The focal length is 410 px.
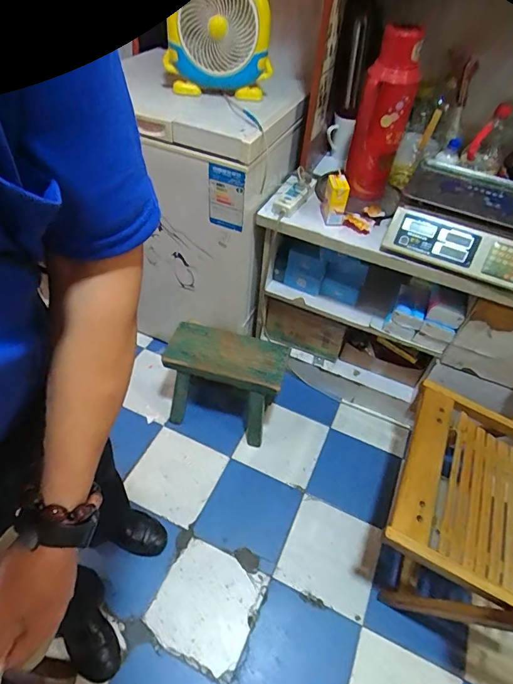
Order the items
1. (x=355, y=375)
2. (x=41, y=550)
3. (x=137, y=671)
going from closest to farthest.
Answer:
(x=41, y=550), (x=137, y=671), (x=355, y=375)

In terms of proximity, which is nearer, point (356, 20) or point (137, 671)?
point (137, 671)

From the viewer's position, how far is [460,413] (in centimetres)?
107.9

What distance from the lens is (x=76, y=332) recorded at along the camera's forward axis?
32.6cm

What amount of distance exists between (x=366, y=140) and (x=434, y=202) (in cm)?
23.7

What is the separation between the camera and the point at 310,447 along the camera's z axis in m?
1.302

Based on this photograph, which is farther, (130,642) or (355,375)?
(355,375)

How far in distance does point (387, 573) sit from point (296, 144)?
119.0cm

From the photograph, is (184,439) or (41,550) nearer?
(41,550)

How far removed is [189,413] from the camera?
1.350 metres

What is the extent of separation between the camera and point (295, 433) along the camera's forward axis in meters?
1.332

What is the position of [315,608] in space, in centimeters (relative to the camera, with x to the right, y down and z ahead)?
(14.9, 66.8, 103.5)

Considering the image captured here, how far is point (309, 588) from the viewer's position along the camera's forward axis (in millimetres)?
1060

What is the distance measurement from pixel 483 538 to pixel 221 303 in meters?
0.926

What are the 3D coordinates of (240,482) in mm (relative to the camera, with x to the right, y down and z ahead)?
(-48, 419, 1232)

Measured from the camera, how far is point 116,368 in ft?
1.115

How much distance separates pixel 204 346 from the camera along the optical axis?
3.918 feet

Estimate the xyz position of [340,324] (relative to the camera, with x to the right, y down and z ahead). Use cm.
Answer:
(25.6, -5.3, 126.0)

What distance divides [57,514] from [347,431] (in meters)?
1.153

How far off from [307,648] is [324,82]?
4.643ft

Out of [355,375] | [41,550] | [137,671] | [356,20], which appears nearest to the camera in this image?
[41,550]

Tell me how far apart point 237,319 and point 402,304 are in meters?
0.512

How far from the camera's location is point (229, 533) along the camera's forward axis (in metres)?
1.133
